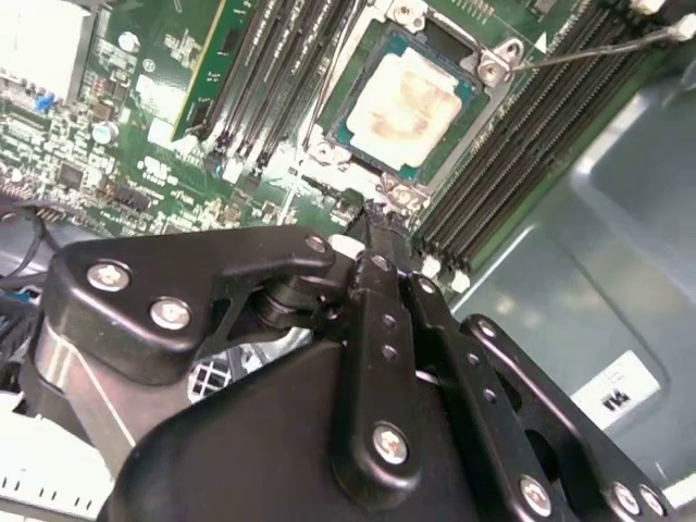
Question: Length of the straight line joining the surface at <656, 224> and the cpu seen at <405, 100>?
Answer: 11 centimetres

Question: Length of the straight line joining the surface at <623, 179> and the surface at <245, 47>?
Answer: 18 centimetres

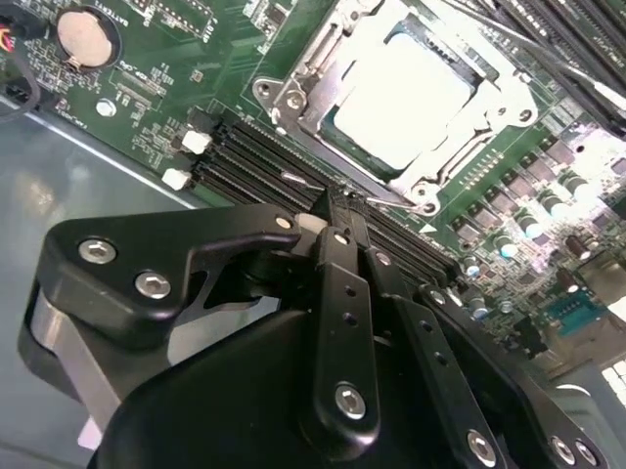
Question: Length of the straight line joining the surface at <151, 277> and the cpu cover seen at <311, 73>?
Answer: 11 centimetres

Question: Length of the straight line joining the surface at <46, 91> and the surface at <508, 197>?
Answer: 21 centimetres

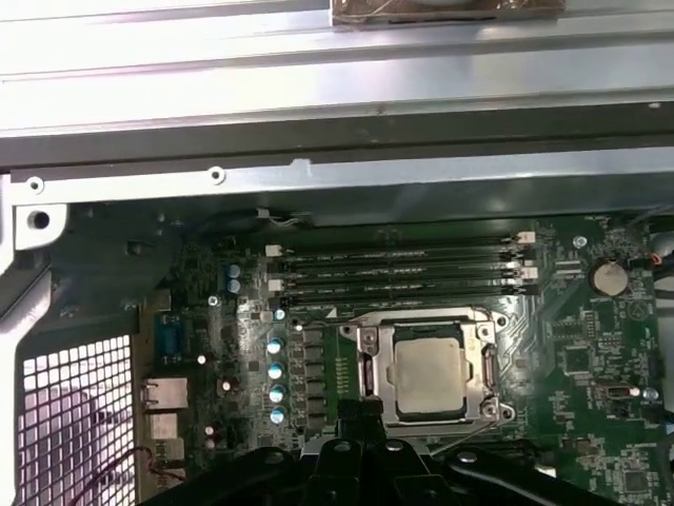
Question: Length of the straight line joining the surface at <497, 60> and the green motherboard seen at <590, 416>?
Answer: 24 centimetres

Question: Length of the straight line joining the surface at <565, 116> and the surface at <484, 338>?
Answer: 17 centimetres

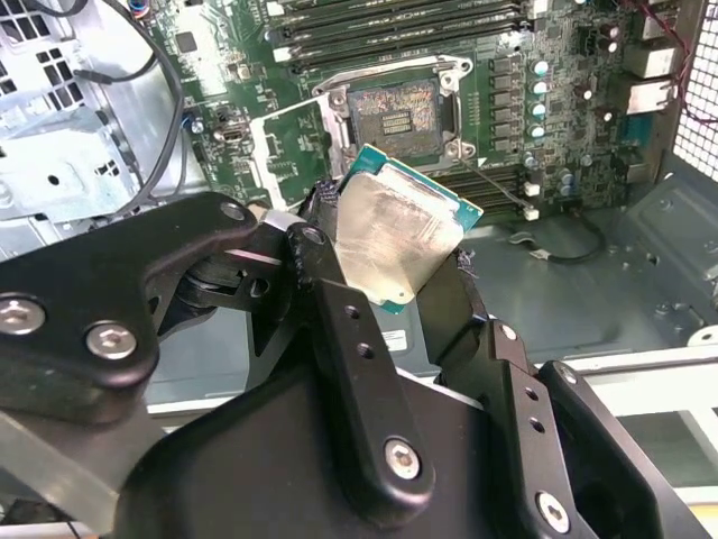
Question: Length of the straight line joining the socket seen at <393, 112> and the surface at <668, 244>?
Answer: 18 centimetres

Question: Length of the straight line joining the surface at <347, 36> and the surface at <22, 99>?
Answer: 19 centimetres

